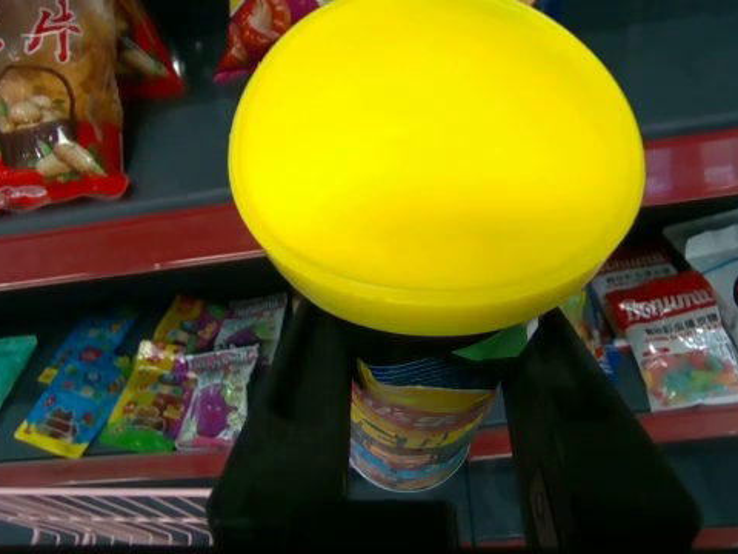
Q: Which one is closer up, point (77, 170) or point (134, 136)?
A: point (77, 170)
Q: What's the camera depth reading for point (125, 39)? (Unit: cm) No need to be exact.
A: 45 centimeters
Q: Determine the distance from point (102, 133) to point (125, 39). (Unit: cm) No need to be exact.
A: 13 centimeters
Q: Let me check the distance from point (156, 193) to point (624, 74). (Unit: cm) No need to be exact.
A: 33 centimeters
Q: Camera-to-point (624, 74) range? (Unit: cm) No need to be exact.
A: 33 centimeters
